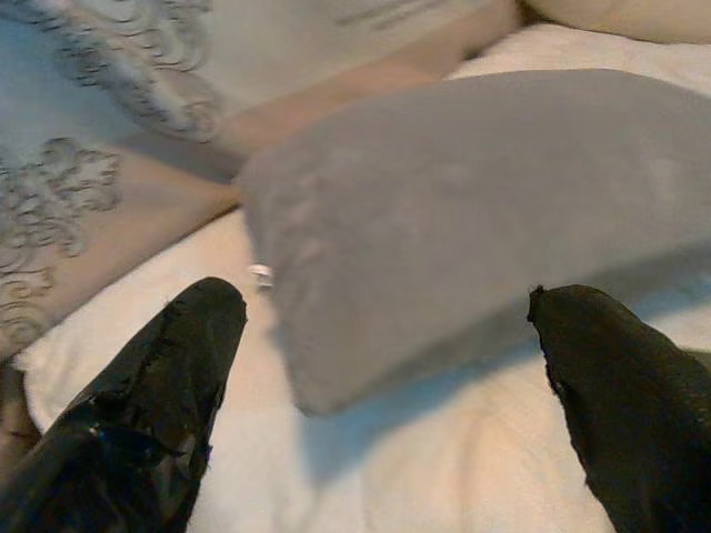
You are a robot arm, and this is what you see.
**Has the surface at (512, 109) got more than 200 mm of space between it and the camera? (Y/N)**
Y

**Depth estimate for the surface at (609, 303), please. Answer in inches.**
3.3

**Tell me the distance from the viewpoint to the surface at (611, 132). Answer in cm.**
29.5

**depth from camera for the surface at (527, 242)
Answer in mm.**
257

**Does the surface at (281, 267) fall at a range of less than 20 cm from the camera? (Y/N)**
N

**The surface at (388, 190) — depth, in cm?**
26.4

